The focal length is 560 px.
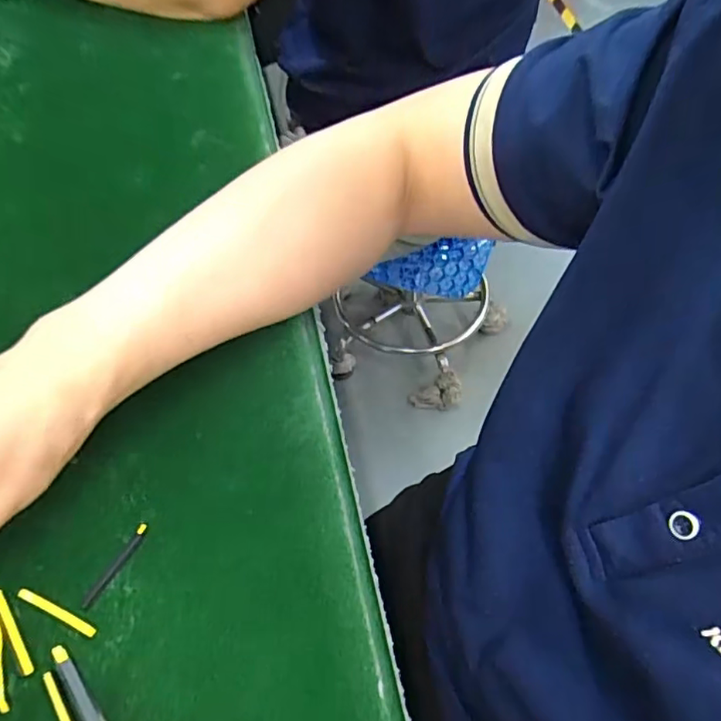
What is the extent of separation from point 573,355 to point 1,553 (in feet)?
0.90

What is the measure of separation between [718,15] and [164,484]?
0.29 m

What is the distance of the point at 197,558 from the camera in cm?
24.7

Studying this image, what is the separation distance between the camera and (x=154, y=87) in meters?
0.46

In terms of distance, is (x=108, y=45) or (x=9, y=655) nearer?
(x=9, y=655)

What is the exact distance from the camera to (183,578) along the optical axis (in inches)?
9.52

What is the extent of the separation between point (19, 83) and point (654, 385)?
0.49 meters

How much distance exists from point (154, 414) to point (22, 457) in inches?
2.67

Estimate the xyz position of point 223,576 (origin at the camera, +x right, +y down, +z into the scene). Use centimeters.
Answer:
(-5.9, 9.6, 24.1)

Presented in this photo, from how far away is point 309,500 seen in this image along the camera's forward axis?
0.851 ft

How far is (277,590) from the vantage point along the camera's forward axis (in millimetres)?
236

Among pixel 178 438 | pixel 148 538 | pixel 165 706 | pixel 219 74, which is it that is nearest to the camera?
pixel 165 706

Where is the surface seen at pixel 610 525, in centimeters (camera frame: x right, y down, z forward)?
(11.8, 7.8, 24.9)

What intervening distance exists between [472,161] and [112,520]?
9.57 inches

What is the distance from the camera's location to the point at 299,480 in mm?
266

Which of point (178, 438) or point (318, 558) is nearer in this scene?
point (318, 558)

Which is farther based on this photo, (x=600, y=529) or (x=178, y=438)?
(x=178, y=438)

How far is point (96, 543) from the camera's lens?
0.25 m

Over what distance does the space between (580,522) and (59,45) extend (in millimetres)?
532

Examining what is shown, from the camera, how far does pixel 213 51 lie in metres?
0.48

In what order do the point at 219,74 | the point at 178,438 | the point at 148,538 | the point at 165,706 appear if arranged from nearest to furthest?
1. the point at 165,706
2. the point at 148,538
3. the point at 178,438
4. the point at 219,74

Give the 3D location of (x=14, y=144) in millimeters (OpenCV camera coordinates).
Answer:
(-235, -143, 428)

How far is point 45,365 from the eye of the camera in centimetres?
24.2
